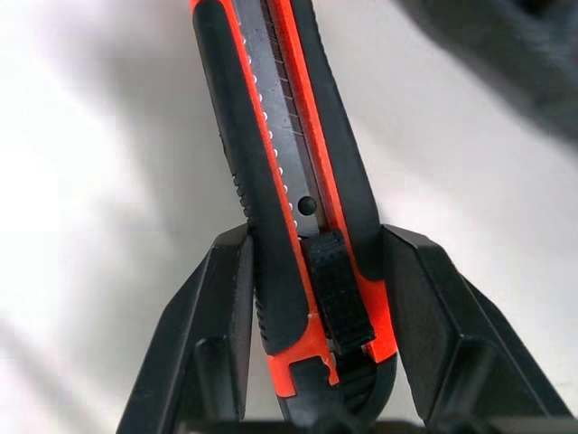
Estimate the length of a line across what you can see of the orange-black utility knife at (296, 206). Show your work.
Real span ≈ 3.3 cm
Edges: (247, 217), (370, 190)
Span in the image = sqrt((370 - 247)^2 + (217 - 190)^2) = 126 px
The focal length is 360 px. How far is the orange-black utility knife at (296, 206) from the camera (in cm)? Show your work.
Distance = focal length * real span / span in the image = 360 * 3.3 / 126 = 9.4 cm
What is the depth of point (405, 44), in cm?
11.2
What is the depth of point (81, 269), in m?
0.10
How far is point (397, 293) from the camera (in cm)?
8.5
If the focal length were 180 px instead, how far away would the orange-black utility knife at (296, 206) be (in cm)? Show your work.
Distance = focal length * real span / span in the image = 180 * 3.3 / 126 = 4.7 cm
